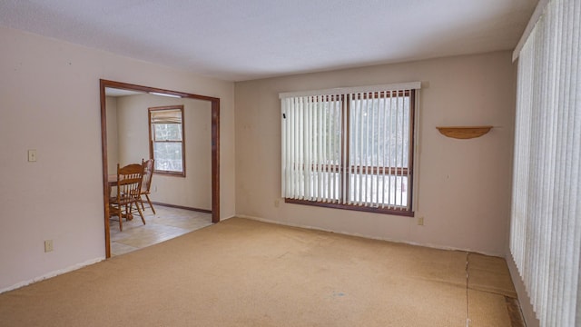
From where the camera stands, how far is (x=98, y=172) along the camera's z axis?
3598mm

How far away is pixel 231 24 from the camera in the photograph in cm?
274

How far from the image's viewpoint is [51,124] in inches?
125

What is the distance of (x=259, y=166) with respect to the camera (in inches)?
211

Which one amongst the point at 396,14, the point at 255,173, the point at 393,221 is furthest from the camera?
the point at 255,173

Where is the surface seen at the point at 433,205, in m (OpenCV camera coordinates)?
(1.81, 0.53, 4.03)

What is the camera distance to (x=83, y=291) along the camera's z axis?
2.88 m

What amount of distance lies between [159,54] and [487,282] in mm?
4250

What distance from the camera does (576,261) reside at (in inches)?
52.4

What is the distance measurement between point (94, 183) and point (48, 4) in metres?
1.89

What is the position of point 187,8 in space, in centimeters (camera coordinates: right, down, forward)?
(-78, -118, 243)

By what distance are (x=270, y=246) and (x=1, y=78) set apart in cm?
320

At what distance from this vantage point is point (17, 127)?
294cm

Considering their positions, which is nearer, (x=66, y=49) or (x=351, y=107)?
(x=66, y=49)

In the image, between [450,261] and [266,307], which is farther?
[450,261]

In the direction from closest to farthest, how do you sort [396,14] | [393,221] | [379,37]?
1. [396,14]
2. [379,37]
3. [393,221]

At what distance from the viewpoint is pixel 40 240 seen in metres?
3.12

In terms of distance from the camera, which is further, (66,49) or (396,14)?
(66,49)

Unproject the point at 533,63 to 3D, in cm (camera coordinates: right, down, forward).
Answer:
(174, -72, 229)

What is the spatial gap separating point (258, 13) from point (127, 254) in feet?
10.2

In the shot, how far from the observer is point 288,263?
3.54m

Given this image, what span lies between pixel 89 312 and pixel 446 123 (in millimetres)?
4110

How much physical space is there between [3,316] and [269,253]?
2398mm
